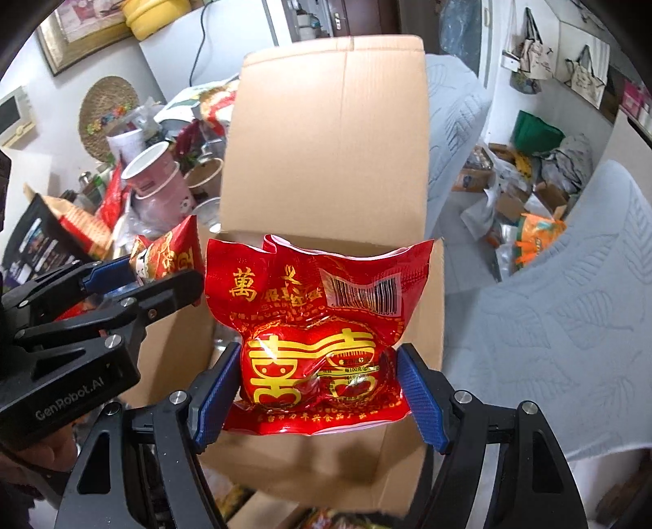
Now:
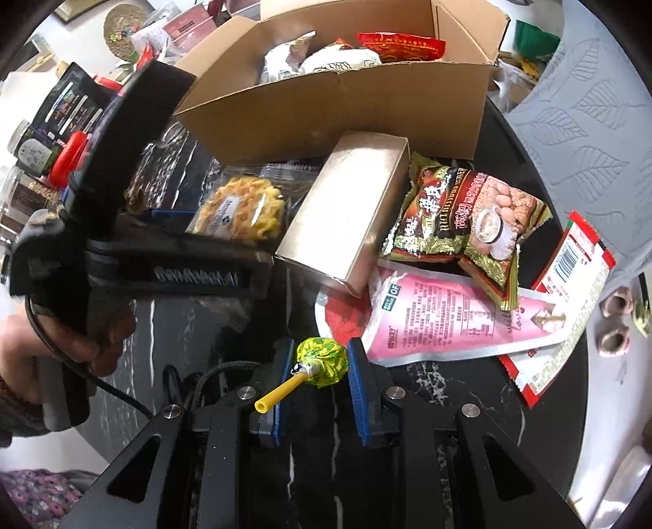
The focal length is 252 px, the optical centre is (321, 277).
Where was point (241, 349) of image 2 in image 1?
out of view
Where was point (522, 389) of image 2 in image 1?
out of view
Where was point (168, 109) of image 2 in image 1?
moved
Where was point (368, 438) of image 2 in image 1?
on the gripper
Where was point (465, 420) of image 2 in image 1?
on the gripper
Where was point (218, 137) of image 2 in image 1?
hidden
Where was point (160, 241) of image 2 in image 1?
moved
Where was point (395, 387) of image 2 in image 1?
on the gripper
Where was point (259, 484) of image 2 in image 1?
out of view
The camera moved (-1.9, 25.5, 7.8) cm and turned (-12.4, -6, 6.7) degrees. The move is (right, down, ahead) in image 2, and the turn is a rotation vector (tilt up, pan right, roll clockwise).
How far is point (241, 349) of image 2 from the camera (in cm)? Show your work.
In image 1: out of view, so can't triangulate
Depth by eye ≈ 16.9 cm
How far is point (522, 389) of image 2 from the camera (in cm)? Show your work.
In image 1: out of view, so can't triangulate
Depth by eye ≈ 10.1 cm
